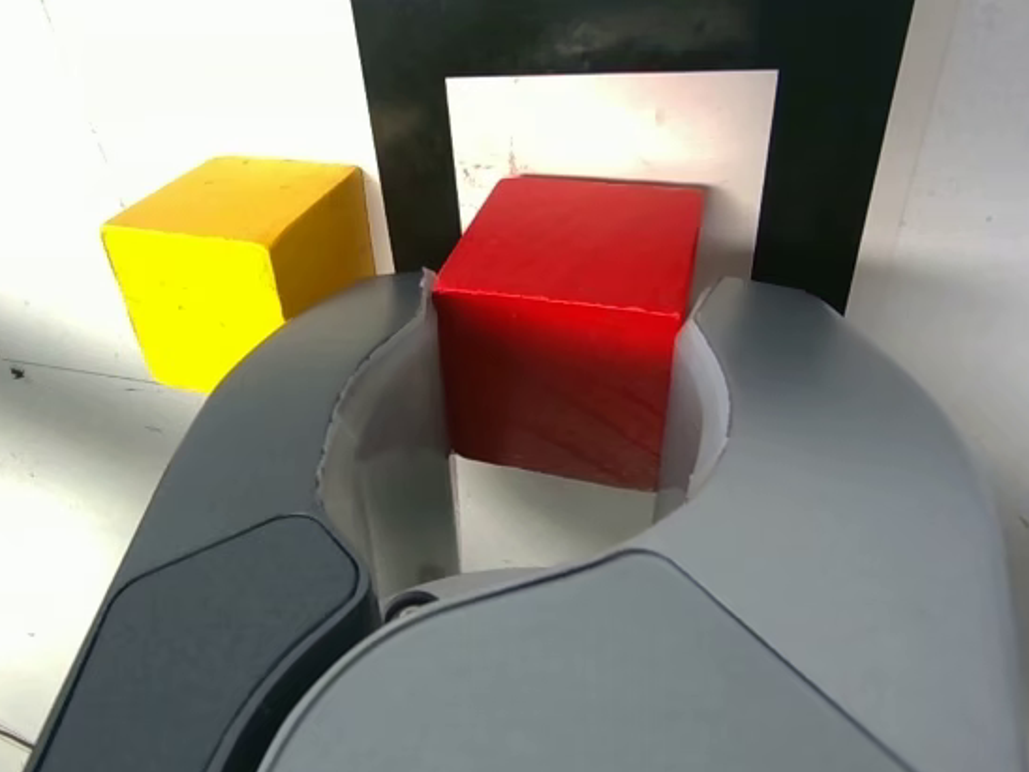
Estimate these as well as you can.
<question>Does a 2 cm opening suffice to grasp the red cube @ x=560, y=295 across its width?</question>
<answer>no</answer>
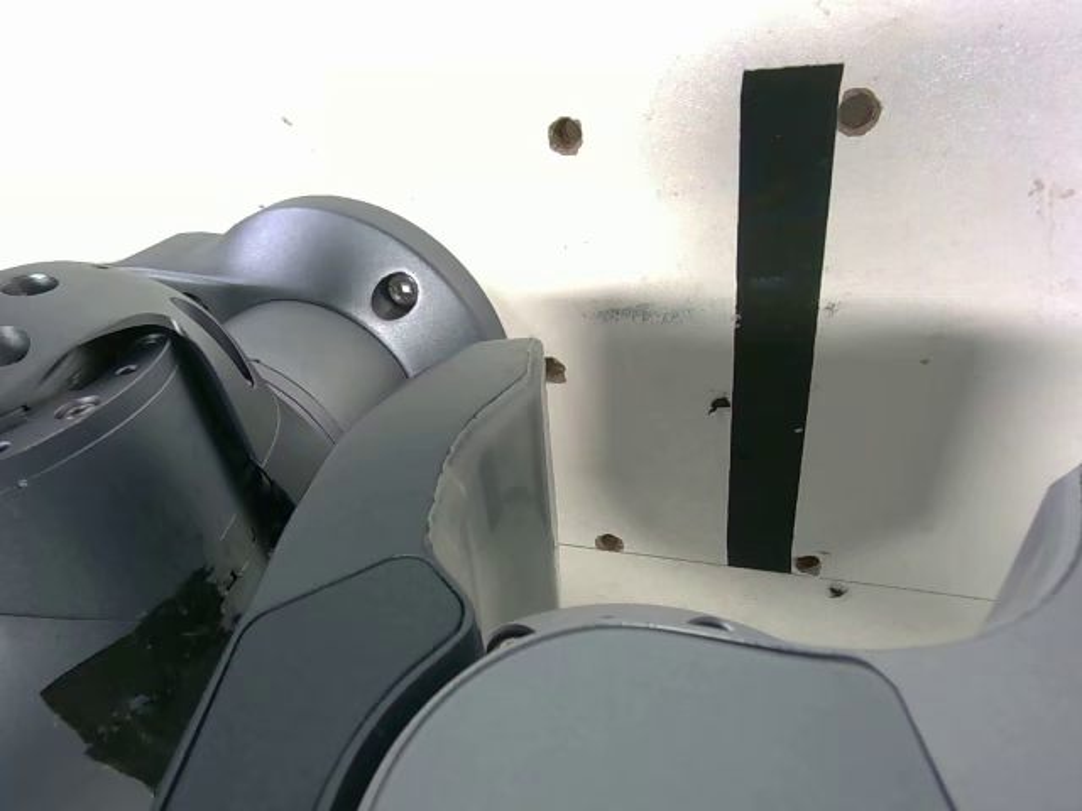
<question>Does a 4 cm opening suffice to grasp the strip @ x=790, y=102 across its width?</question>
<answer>yes</answer>
